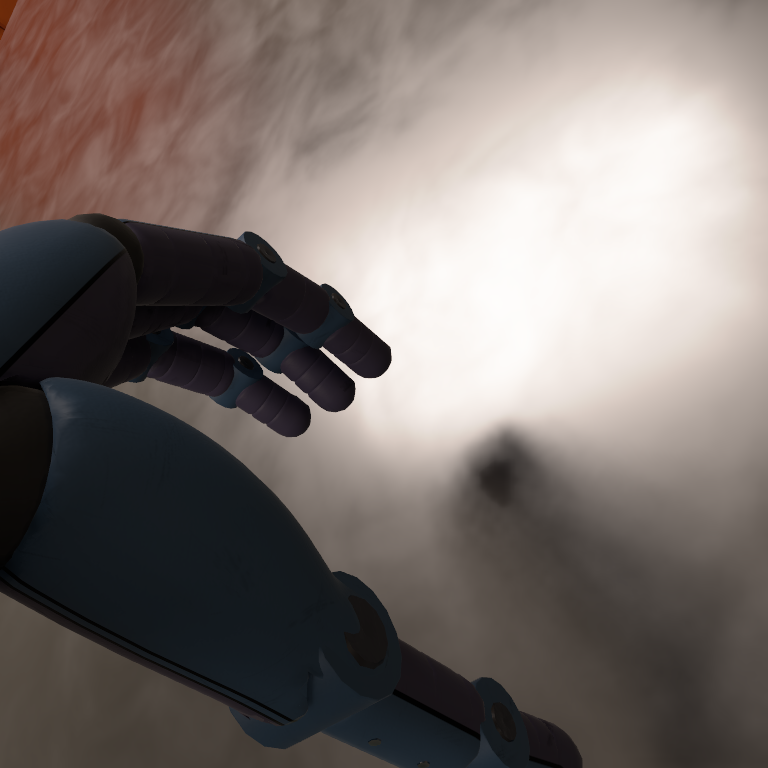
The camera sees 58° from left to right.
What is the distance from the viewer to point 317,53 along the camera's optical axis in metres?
0.39

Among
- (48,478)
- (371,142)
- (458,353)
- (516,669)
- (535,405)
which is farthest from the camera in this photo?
(371,142)

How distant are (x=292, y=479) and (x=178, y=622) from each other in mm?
202

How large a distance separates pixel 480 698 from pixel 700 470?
9.7 cm

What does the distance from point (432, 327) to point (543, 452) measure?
0.236 feet

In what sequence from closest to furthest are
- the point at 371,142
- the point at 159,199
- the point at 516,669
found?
1. the point at 516,669
2. the point at 371,142
3. the point at 159,199

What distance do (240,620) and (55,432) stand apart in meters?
0.03

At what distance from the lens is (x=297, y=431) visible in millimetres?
224

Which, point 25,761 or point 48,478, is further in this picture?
point 25,761

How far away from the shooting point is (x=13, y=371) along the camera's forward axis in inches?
3.37

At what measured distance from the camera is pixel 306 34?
0.41 meters

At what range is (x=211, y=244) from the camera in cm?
15.7

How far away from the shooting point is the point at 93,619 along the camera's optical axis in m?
0.08

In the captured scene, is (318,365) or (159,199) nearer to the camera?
(318,365)

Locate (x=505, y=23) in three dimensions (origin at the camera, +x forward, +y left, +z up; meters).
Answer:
(0.298, -0.052, 0.156)

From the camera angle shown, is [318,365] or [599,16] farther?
[599,16]

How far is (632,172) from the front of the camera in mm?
231

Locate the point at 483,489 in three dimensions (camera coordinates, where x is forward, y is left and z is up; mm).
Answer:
(227, -33, -35)

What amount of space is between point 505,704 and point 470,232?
0.602 feet

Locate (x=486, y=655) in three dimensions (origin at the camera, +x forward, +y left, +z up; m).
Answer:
(0.207, -0.031, -0.082)

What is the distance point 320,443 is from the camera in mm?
284

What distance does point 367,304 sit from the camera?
29.4 cm

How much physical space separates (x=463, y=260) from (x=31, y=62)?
2.587 ft
